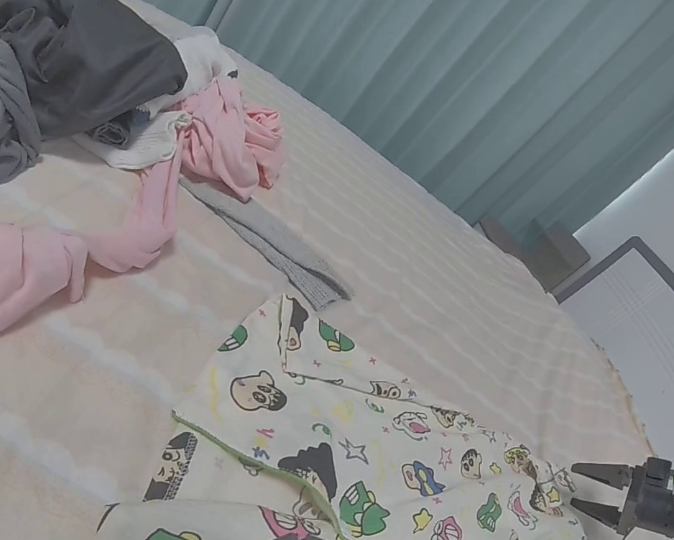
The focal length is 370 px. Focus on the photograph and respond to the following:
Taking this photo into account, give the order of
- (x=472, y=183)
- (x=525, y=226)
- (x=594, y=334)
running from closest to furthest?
(x=594, y=334)
(x=472, y=183)
(x=525, y=226)

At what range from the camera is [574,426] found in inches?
24.31

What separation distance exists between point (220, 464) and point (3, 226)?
19.7cm

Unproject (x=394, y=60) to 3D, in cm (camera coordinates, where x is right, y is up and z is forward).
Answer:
(21.8, 77.1, 130.9)

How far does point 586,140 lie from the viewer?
4.679ft

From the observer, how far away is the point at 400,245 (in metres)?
0.705

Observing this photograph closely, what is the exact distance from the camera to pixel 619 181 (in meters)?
1.486

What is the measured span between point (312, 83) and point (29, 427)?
4.781 ft

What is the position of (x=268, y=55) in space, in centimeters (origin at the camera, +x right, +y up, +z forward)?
(-23.7, 81.5, 132.0)

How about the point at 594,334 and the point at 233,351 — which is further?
the point at 594,334

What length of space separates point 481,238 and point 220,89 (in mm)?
1034

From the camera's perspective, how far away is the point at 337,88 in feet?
4.517

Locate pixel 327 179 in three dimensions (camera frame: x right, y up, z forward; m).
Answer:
(-0.017, 0.171, 0.707)

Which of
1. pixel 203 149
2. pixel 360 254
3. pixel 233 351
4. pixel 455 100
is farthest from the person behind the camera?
pixel 455 100

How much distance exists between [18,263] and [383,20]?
1429 millimetres

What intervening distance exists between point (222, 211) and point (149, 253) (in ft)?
0.450

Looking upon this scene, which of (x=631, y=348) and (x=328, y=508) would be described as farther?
(x=631, y=348)

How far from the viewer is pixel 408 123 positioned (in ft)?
4.693

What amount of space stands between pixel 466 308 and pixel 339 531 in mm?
566

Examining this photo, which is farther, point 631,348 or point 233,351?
point 631,348

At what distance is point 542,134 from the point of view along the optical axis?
1438 millimetres

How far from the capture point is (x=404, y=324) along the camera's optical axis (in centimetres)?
49.3

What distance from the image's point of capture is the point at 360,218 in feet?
2.176
